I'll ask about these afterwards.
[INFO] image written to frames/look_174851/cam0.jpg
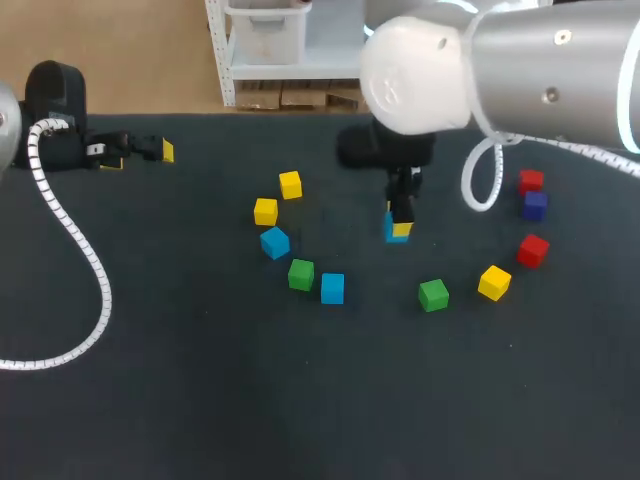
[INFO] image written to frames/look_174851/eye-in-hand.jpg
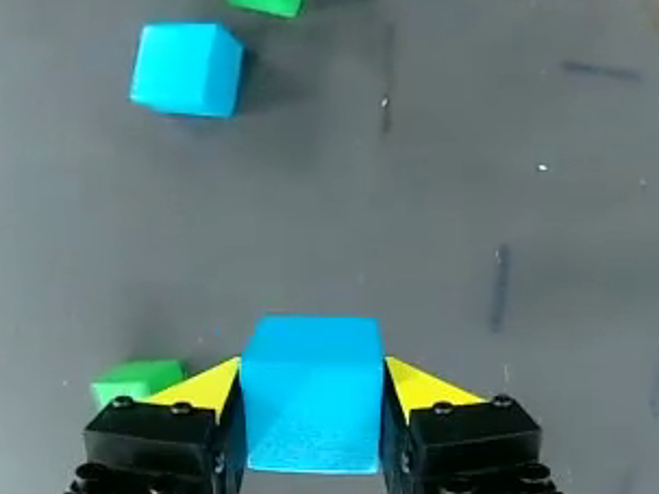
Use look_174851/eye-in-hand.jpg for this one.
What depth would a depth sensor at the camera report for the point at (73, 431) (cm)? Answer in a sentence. By my estimate, the point at (73, 431) is 20.8 cm from the camera.
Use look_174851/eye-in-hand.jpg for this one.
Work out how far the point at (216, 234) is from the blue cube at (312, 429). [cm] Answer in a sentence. Going straight from the point at (216, 234) to the blue cube at (312, 429) covers 10.2 cm.
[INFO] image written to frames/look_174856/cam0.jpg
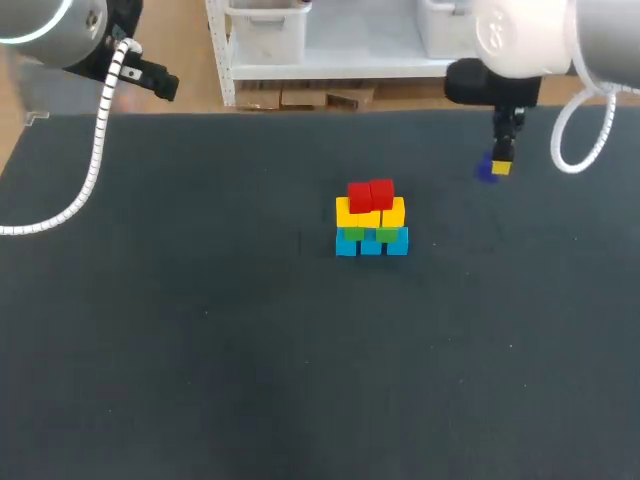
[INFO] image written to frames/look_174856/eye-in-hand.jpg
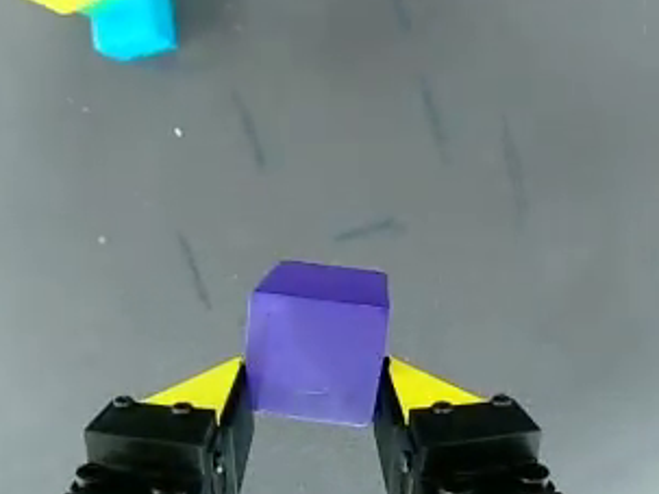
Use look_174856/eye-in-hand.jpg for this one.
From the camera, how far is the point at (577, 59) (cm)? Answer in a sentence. The point at (577, 59) appears at a camera distance of 19.4 cm.
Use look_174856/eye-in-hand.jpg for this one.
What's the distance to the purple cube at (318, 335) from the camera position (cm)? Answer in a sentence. Seen from the camera, the purple cube at (318, 335) lies at a depth of 9.5 cm.
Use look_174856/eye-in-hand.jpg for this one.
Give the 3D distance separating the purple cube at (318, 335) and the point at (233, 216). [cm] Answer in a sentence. The purple cube at (318, 335) and the point at (233, 216) are 13.1 cm apart.
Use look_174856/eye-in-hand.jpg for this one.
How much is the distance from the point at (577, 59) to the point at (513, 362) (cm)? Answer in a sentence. Measured point to point, the point at (577, 59) and the point at (513, 362) are 16.1 cm apart.
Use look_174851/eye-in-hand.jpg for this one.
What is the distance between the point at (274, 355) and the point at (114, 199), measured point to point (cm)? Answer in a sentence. The direct distance between the point at (274, 355) and the point at (114, 199) works out to 12.8 cm.
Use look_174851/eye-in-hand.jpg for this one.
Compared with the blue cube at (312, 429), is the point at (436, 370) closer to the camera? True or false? false
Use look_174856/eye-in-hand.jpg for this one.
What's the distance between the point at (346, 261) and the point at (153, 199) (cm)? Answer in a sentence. The actual distance between the point at (346, 261) and the point at (153, 199) is close to 9.9 cm.
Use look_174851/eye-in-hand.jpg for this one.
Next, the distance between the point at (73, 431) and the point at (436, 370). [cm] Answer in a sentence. The real-world distance between the point at (73, 431) and the point at (436, 370) is approximately 19.1 cm.
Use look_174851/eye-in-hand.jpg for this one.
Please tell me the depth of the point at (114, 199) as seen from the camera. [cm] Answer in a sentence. The distance from the camera to the point at (114, 199) is 18.6 cm.
